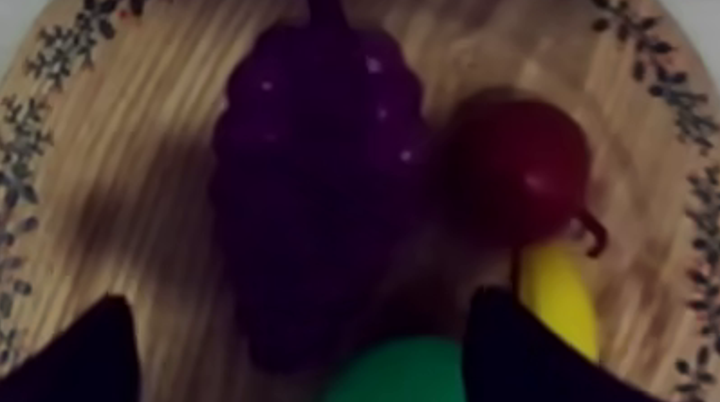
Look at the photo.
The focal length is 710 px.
What depth does the camera see the small red fruit located at 520,166 at, in centimetres? Round it. Digits only.
21
For this image, determine the depth of the round wooden board located at 92,202. Report lengths in centimetres. Round it. Digits only.
23
For this image, determine the depth of the spot at pixel 571,316. Report lengths in centimetres. Round it. Digits only.
23
Could you check if the banana located at 556,296 is closer to the camera than 12 centimetres?
no
The round wooden board located at 92,202 from the spot at pixel 520,170, distance, in centimetres? Round it. Digits only.
14
